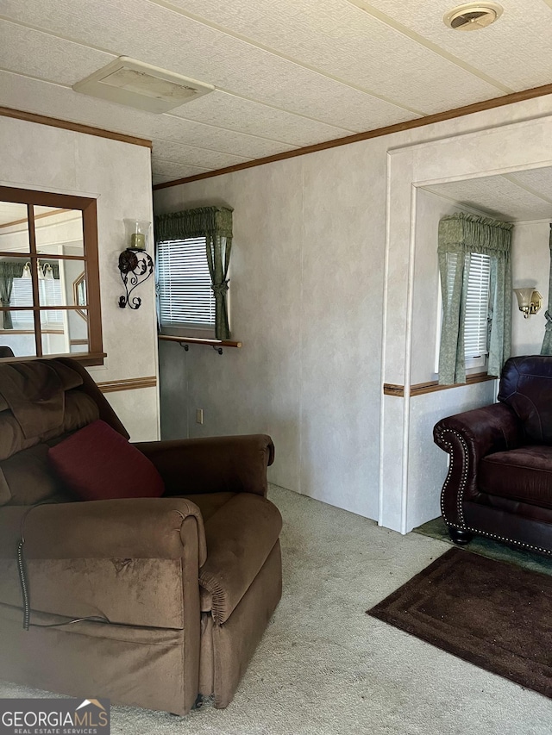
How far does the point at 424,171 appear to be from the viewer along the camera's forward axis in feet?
9.46

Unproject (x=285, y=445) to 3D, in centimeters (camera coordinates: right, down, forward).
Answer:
(6, 55, 389)

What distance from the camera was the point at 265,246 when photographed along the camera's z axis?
388cm

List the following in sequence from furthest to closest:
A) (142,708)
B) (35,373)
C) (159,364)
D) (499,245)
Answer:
1. (159,364)
2. (499,245)
3. (35,373)
4. (142,708)

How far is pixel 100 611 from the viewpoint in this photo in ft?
5.60

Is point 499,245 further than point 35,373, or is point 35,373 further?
point 499,245

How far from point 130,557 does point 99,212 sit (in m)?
2.17

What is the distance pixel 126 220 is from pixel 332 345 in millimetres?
1470

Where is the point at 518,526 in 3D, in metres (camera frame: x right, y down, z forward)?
(1.21, 0.79, 2.74)

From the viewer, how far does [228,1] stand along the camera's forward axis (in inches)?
68.8

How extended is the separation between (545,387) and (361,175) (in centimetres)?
166

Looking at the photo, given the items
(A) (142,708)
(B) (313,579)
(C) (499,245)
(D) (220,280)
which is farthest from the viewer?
(D) (220,280)

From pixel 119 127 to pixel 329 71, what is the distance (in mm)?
1342

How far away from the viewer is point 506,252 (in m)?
3.58

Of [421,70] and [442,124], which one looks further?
[442,124]

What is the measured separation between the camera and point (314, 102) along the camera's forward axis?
2.67 meters

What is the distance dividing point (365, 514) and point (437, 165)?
206 cm

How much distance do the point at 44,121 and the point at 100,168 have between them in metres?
0.37

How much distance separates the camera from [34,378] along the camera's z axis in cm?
220

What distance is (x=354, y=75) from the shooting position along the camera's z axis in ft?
7.71

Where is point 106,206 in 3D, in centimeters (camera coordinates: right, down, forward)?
(-98, -94, 317)

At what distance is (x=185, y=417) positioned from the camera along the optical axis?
471 centimetres

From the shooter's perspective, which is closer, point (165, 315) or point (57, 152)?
point (57, 152)
